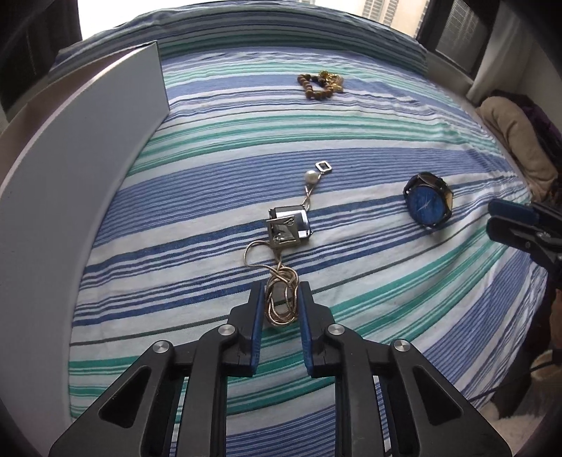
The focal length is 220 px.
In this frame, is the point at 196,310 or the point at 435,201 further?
the point at 435,201

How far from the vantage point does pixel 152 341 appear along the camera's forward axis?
0.108m

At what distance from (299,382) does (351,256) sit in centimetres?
9.4

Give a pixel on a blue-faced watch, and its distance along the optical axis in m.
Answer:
(427, 206), 0.160 m

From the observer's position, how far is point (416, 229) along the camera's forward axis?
17.0 cm

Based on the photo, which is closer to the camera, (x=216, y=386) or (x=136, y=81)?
(x=216, y=386)

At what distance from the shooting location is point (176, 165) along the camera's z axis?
0.174 metres

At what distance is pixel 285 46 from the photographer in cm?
39.0

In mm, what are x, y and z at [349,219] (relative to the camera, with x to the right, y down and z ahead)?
(55, -10, 165)

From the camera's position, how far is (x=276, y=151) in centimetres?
19.3

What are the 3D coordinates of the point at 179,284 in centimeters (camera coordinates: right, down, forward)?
(-6.5, 3.4, 12.8)

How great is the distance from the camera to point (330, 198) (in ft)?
0.569

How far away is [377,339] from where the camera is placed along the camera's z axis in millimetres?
124

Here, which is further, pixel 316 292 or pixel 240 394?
pixel 316 292

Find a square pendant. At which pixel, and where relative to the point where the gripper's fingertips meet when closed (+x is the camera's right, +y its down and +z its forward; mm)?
(288,227), offset (7, -39, 15)

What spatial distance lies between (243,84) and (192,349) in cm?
32.1

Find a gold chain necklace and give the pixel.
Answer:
[281,299]

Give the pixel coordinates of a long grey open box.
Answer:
[70, 183]

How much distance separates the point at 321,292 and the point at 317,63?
1.450 ft

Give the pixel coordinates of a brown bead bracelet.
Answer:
(314, 86)

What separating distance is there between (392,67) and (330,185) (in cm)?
60.3

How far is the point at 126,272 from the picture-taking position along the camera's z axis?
4.92 inches
